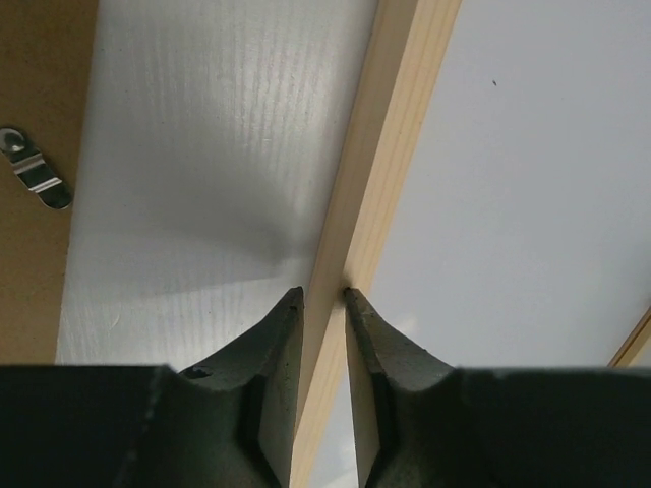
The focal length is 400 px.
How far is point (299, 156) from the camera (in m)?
0.132
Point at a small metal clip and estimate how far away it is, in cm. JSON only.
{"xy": [31, 168], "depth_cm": 10.2}
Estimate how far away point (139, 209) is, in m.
0.119
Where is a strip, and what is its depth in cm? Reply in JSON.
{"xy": [393, 132], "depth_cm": 13.0}
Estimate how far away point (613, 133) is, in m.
0.196
